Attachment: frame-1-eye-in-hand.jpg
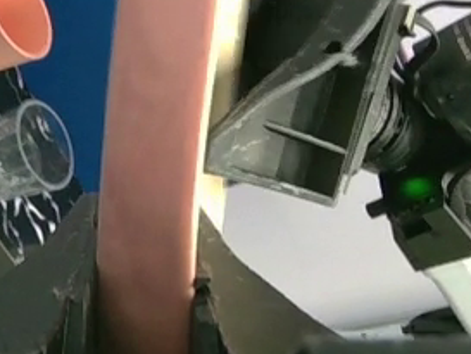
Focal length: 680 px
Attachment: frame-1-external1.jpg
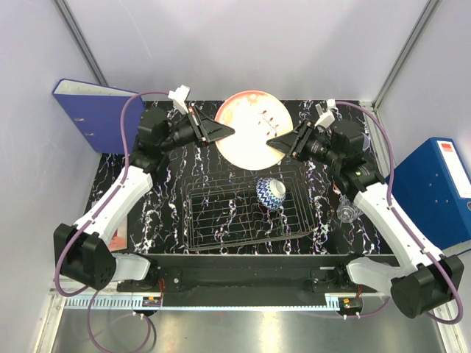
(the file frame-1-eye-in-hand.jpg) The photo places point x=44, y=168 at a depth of 594 millimetres.
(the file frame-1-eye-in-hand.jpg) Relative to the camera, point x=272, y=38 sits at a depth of 315 millimetres.
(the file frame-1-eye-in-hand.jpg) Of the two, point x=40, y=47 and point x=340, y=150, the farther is point x=40, y=47.
